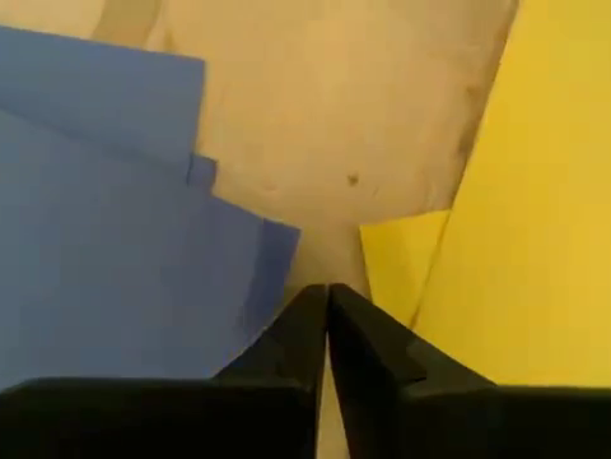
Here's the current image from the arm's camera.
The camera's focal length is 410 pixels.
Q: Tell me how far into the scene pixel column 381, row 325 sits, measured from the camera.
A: The camera is 0.08 m from pixel column 381, row 325.
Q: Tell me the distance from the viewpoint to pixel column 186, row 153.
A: Estimated at 0.11 m.
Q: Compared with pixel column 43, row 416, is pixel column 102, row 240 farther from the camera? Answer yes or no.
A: yes
